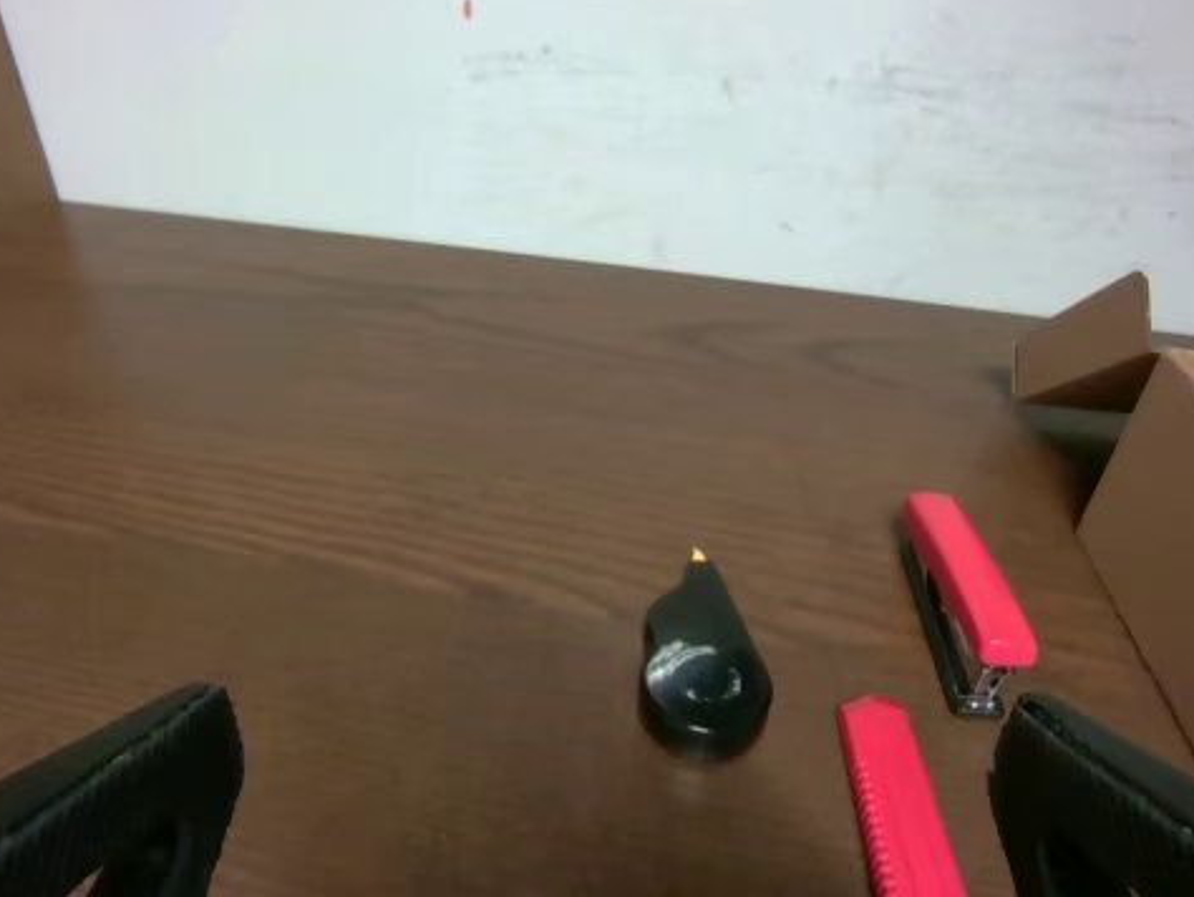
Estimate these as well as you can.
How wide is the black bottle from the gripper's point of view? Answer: roughly 4.2 cm
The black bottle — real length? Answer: roughly 6.1 cm
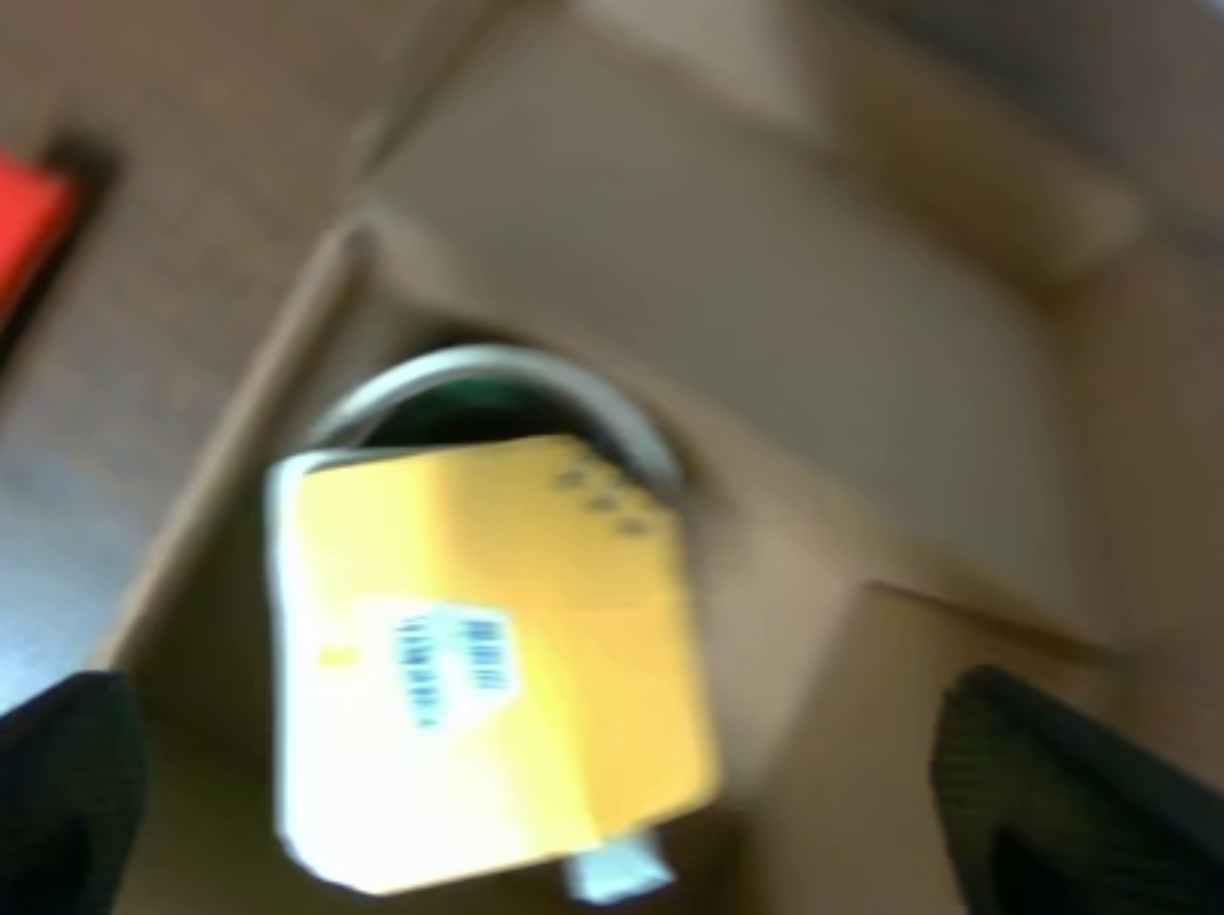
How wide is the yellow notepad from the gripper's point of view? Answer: roughly 8.5 cm
